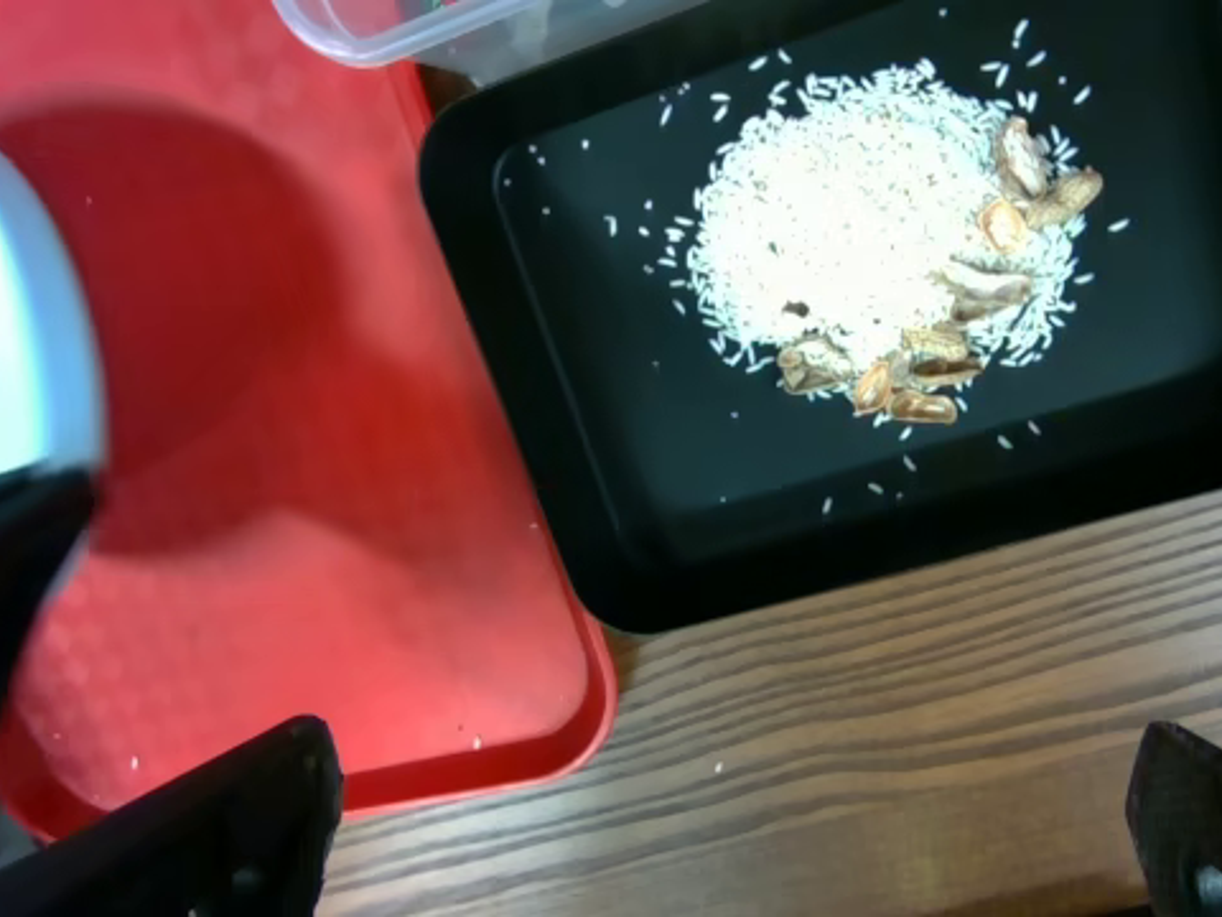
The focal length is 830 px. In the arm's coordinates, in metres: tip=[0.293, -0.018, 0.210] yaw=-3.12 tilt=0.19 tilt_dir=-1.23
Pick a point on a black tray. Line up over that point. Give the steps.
Black tray: pixel (1207, 383)
Spot straight below the gripper: (771, 407)
Offset right in the picture ≈ 0.153 m
Offset up in the picture ≈ 0.014 m
Picture right, in the arm's axes = (cos(yaw), sin(yaw)) = (cos(-3.12), sin(-3.12)) = (-1.000, -0.022)
Picture up, in the arm's axes = (-sin(yaw), cos(yaw)) = (0.022, -1.000)
Move = offset right × picture right + offset up × picture up = 0.153 × (-1.000, -0.022) + 0.014 × (0.022, -1.000) = (-0.153, -0.017) m
Target = tip + move = (0.293, -0.018) + (-0.153, -0.017) = (0.140, -0.035) m
Distance to move = √((-0.153)² + (-0.017)²) = 0.154 m
Lined up to begin with (within 0.02 m)? 0.154 ≥ 0.02, so no
